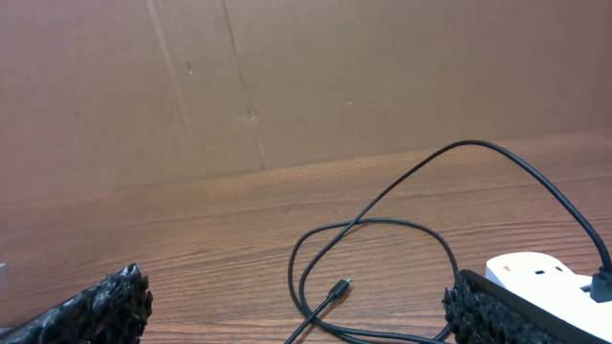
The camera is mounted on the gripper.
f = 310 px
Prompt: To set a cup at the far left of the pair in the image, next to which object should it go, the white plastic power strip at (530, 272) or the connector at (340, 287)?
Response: The connector

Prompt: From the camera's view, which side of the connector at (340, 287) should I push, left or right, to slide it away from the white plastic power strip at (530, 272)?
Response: Right

